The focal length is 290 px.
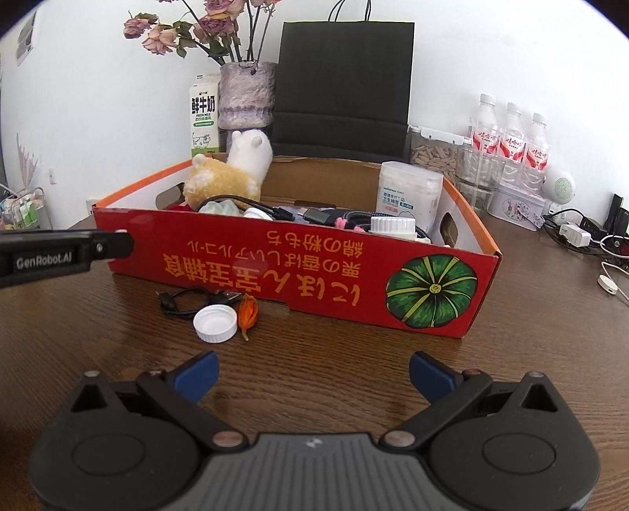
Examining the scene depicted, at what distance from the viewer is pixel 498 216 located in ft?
1.442

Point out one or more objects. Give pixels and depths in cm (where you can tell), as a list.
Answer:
- coiled black cable (189, 301)
- box (299, 267): 18.6 cm

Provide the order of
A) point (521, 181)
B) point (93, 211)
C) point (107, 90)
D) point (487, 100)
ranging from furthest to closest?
point (107, 90), point (521, 181), point (487, 100), point (93, 211)

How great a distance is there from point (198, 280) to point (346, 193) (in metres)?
0.239

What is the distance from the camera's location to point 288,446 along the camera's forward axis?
5.3 cm

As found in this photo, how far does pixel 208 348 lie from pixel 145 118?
34.07 inches

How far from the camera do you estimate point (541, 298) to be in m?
0.241

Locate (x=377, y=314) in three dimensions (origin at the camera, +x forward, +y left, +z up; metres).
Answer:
(0.195, -0.042, -0.021)

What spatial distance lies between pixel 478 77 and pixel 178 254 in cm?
62.2

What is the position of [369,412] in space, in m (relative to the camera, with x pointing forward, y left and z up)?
(0.146, -0.030, -0.070)

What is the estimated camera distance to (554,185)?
1.374ft

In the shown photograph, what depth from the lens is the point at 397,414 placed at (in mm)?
144

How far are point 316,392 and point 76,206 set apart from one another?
4.800 ft

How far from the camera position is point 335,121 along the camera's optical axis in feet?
1.532

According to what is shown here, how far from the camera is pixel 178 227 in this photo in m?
0.188

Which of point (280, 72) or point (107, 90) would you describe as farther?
point (107, 90)

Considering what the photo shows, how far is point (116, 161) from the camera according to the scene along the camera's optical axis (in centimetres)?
79.3

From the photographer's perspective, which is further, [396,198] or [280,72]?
[280,72]
